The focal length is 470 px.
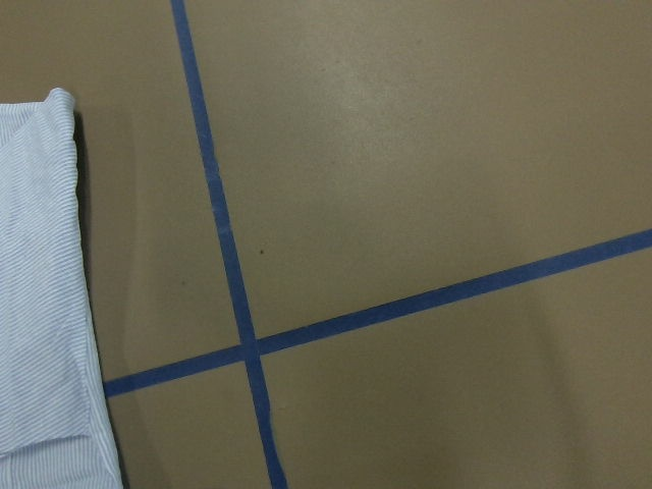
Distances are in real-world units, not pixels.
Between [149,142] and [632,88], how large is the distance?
0.317 metres

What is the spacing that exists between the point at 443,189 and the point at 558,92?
0.097 metres

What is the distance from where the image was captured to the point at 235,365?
0.288 meters

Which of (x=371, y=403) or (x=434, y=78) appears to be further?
(x=434, y=78)

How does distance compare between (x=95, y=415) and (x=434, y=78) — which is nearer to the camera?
(x=95, y=415)

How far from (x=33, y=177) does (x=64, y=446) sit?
6.91 inches

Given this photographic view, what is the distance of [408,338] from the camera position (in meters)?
0.279

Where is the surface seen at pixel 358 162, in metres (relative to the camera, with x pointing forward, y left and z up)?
(0.305, -0.020, 0.052)

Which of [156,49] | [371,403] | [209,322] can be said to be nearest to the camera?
[371,403]

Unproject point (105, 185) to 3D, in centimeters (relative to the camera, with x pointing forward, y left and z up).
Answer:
(32.4, 15.3, 3.9)

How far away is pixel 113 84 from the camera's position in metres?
0.340

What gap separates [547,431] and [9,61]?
0.447 metres

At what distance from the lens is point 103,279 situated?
311 mm

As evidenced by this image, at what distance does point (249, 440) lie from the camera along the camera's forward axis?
27.9cm

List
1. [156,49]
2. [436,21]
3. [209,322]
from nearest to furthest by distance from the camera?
1. [209,322]
2. [436,21]
3. [156,49]

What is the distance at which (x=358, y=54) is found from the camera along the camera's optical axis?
32.1cm

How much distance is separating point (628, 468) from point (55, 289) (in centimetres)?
34.7

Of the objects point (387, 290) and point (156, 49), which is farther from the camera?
point (156, 49)

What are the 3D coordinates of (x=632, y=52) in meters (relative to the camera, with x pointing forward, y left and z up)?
(0.297, -0.193, 0.121)

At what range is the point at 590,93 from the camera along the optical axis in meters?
0.295

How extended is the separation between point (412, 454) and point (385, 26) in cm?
27.4

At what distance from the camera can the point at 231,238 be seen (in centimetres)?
30.5

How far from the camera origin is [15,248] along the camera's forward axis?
0.313 m
